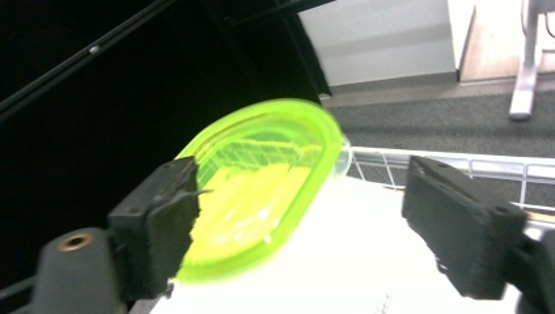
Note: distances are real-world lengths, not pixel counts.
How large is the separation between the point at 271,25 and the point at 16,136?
3.626 ft

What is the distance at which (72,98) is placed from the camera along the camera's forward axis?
93.6 cm

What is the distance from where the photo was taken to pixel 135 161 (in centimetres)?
111.0

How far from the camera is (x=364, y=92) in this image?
1.81 m

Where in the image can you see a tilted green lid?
(262,187)

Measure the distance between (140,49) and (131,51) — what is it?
36 mm

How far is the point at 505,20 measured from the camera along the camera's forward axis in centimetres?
165.0

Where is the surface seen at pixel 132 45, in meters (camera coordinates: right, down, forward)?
(-0.531, -0.411, 1.041)

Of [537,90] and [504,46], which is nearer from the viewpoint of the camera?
[537,90]

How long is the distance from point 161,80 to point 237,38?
44.5 cm

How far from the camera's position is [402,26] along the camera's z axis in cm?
143.7

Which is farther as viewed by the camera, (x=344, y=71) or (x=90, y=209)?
(x=344, y=71)

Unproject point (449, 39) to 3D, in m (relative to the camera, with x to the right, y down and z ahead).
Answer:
(0.844, -0.571, 1.381)

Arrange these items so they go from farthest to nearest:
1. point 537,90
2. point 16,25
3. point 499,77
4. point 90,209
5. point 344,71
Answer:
point 344,71 → point 499,77 → point 537,90 → point 90,209 → point 16,25

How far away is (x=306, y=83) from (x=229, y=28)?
48.5cm

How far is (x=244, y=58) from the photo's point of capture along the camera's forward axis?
4.629 ft

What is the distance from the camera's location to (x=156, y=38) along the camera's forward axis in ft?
3.59

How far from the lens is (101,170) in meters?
1.03
